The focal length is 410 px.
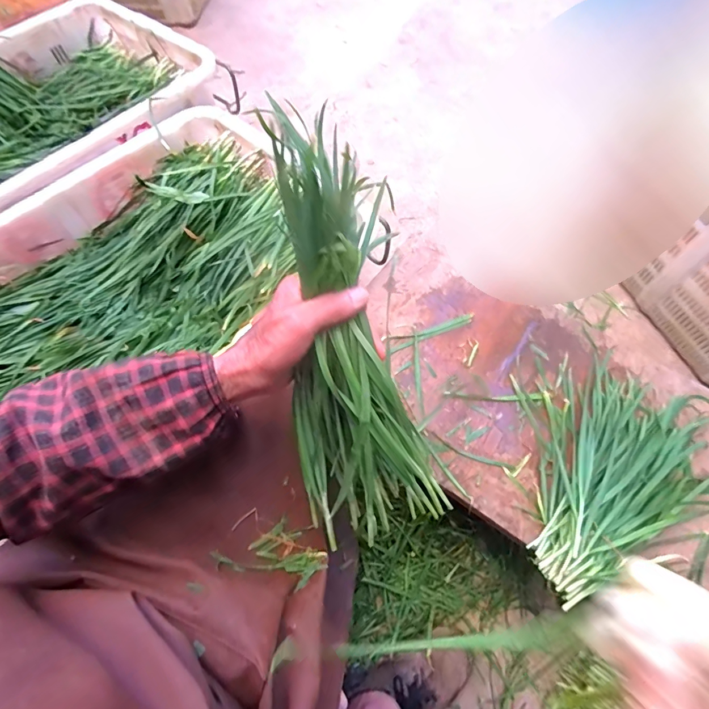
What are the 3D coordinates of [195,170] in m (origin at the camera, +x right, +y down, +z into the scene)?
(-0.275, -0.319, 0.703)

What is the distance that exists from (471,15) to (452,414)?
1.81 metres

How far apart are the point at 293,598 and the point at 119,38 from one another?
4.209ft

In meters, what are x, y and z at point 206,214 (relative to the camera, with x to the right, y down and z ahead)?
(-0.258, -0.243, 0.707)

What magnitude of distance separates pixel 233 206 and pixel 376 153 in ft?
2.33

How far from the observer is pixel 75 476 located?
0.32 metres

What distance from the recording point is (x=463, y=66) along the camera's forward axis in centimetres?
142.4

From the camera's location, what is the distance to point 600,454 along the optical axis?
539 mm

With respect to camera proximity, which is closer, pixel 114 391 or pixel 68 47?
pixel 114 391

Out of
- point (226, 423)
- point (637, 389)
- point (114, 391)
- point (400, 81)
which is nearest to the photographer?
point (114, 391)

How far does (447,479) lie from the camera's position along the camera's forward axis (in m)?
0.56

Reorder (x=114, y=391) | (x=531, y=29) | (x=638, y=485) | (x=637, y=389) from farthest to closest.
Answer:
(x=531, y=29) → (x=637, y=389) → (x=638, y=485) → (x=114, y=391)

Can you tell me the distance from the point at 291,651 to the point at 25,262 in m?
0.72

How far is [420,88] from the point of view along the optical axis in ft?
4.57

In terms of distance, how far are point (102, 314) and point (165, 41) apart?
2.294 ft

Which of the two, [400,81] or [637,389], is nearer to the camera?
[637,389]

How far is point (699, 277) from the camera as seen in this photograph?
816 millimetres

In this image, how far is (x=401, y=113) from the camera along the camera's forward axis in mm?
1359

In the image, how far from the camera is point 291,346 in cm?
32.6

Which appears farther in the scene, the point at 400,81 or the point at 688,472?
the point at 400,81

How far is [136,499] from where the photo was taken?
418 mm

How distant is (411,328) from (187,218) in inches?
16.92

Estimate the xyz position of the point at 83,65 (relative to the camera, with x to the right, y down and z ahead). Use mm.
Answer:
(-645, -687, 966)
